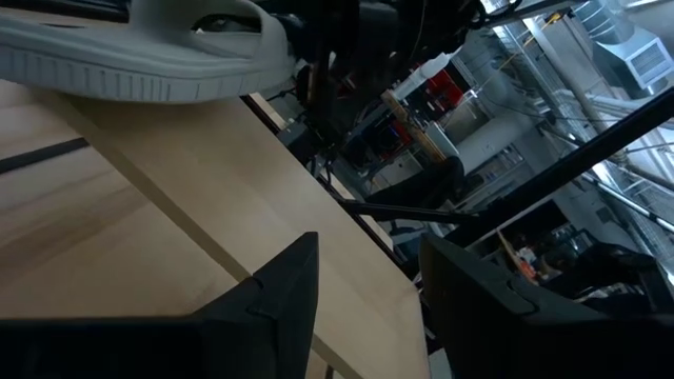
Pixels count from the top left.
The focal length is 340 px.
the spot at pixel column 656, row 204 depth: 3.83 meters
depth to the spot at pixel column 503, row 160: 4.15 meters
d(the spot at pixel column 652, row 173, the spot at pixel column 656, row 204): 0.49 meters
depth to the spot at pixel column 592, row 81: 3.51 meters
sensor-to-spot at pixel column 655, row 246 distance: 3.92 meters
